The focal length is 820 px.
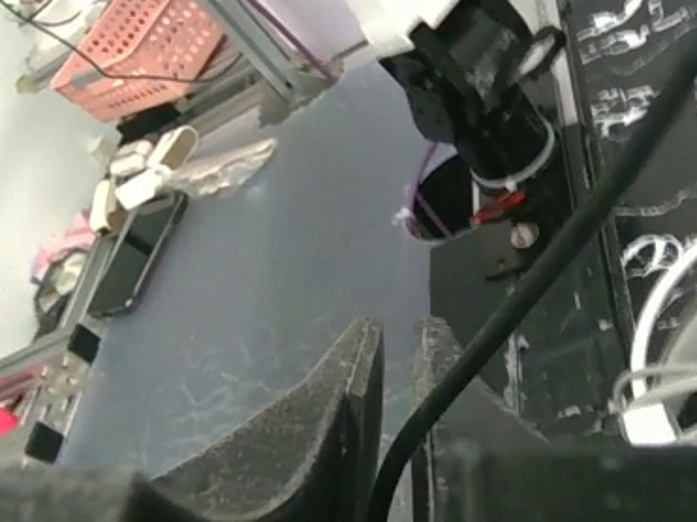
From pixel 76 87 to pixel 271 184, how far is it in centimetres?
38.9

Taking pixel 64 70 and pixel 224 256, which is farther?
pixel 64 70

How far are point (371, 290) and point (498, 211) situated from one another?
4.50 inches

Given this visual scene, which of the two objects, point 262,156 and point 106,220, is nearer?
point 262,156

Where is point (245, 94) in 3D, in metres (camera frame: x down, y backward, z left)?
(-0.199, -0.987, 0.121)

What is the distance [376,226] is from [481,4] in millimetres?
225

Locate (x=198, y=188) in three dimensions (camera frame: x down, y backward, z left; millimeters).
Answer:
(-77, -881, 156)

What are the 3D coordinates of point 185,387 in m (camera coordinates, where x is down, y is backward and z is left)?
(0.102, -0.681, 0.130)

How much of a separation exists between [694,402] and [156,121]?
0.85m

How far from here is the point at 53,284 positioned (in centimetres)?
269.6

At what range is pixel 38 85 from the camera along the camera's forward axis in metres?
1.43

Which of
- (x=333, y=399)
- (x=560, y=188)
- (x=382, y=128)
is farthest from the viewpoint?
(x=382, y=128)

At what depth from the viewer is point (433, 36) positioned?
18.48 inches

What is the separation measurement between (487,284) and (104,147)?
277.0 centimetres

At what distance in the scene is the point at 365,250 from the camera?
25.24 inches

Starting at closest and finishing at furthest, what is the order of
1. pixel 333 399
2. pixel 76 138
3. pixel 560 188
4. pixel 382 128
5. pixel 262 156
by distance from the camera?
pixel 333 399 → pixel 560 188 → pixel 382 128 → pixel 262 156 → pixel 76 138

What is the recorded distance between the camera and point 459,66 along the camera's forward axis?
476 mm

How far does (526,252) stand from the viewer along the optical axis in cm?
52.7

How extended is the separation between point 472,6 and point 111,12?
79.5cm

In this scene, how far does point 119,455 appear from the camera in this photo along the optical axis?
683mm

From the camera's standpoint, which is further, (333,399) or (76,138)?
(76,138)

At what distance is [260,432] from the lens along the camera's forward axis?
0.09 m

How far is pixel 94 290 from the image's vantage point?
880mm
